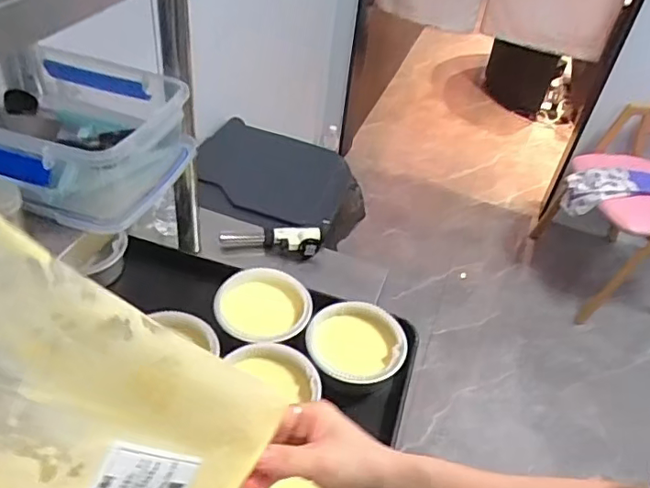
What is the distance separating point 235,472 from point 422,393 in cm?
132.5

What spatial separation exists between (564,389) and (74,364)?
1.74 meters

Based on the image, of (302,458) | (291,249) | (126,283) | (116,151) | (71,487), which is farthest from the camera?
(291,249)

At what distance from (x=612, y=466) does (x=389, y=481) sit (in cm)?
139.7

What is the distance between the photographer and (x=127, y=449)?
10.64 inches

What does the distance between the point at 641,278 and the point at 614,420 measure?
0.67 m

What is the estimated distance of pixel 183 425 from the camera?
0.30 meters

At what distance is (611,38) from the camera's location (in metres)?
2.09

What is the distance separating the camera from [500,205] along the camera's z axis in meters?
2.33

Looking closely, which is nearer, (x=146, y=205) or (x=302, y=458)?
(x=302, y=458)

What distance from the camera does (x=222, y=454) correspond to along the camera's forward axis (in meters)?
0.34

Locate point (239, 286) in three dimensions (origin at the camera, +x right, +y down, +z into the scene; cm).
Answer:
(-12.4, 6.2, 80.8)

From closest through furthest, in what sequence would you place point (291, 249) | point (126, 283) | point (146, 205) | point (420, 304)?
point (146, 205)
point (126, 283)
point (291, 249)
point (420, 304)

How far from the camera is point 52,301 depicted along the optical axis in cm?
19.5

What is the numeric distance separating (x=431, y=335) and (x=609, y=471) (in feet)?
2.00

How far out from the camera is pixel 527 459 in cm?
151.9

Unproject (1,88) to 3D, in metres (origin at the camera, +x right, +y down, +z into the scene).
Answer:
(-0.433, -0.208, 0.747)

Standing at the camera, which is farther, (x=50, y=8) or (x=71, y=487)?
(x=50, y=8)

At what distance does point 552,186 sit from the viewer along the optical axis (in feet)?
7.20

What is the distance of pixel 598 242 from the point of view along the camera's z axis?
2250mm

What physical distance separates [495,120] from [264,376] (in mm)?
2374

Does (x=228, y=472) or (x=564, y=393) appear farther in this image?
(x=564, y=393)

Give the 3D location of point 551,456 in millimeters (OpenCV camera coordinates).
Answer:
(624, 585, 1532)
